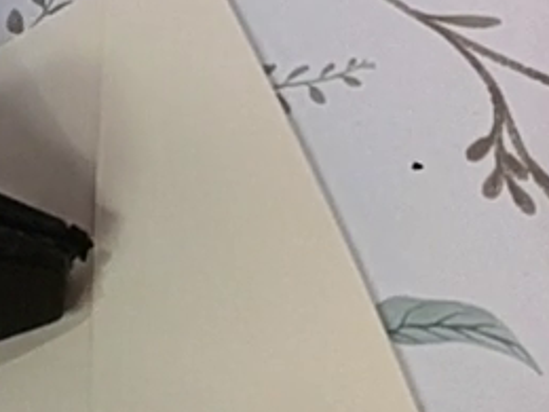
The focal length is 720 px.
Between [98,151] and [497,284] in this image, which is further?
[98,151]

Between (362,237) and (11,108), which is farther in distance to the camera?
(11,108)

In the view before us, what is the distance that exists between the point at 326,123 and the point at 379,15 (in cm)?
2.1

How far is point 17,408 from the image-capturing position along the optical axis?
10.9 cm

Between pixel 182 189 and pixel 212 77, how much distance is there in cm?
2.0

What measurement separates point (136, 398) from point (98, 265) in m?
0.023

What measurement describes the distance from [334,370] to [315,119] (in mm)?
39

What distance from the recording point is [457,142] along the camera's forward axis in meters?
0.105

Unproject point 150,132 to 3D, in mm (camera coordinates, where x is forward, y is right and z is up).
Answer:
(119, -21, 12)

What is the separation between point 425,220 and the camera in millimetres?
103

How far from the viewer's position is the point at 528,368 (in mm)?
93

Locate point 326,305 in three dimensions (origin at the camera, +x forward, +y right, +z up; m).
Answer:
(0.102, 0.007, -0.014)

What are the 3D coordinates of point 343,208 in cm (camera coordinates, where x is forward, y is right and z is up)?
(10.7, 1.0, 0.0)

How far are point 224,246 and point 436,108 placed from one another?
1.51 inches

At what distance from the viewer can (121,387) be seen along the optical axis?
10.6cm

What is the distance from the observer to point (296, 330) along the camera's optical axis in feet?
0.336

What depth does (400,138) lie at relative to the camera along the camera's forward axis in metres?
0.108

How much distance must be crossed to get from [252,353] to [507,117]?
5.2 centimetres

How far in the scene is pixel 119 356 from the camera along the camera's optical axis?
0.108 meters

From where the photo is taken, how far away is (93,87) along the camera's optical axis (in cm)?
12.5

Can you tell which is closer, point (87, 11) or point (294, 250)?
point (294, 250)
